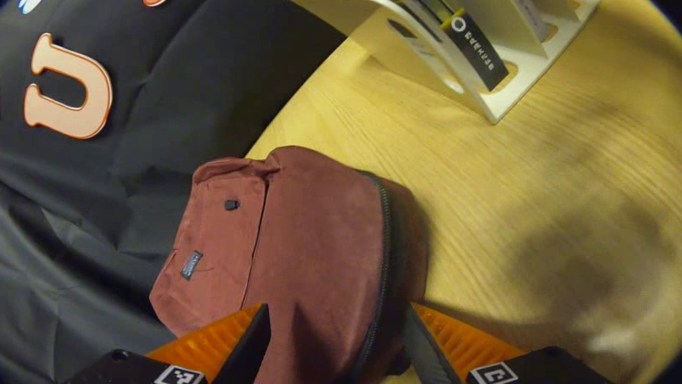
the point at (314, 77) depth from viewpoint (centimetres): 57.8
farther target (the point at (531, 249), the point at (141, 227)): point at (141, 227)
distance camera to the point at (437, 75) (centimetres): 19.5
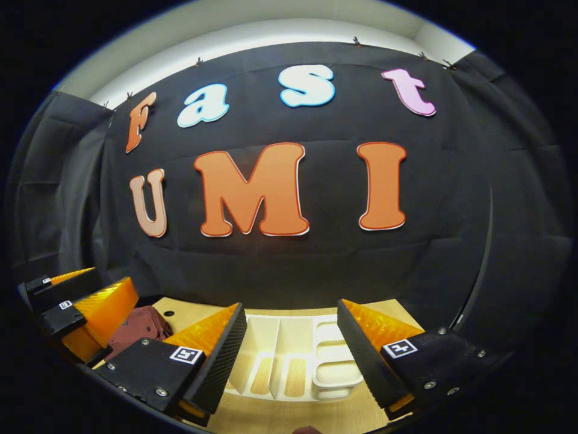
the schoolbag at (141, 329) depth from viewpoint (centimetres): 36.9
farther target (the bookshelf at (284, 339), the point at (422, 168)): point at (422, 168)
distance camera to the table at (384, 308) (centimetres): 59.0
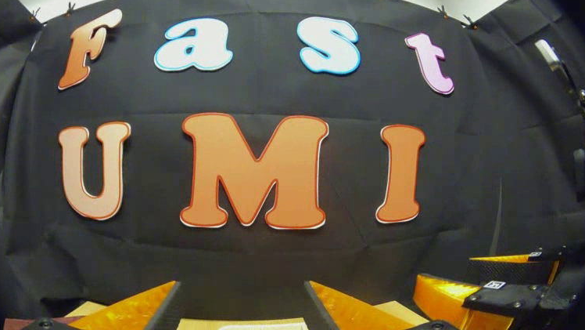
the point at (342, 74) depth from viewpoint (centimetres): 61.3
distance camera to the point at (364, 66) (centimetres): 62.4
